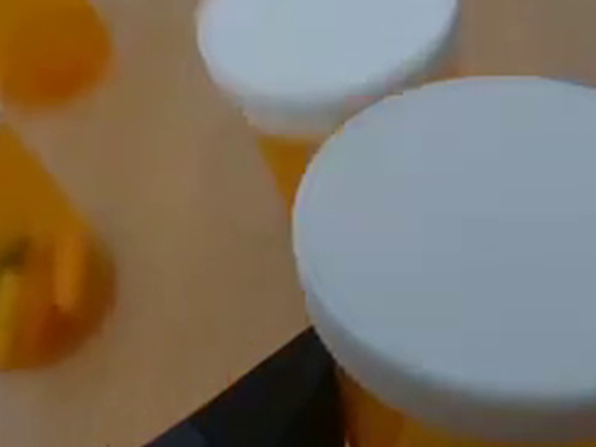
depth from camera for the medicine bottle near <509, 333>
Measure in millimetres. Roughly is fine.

70 millimeters.

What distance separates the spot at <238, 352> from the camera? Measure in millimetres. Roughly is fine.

188 millimeters.

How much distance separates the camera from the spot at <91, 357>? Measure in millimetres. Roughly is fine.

194 millimeters.

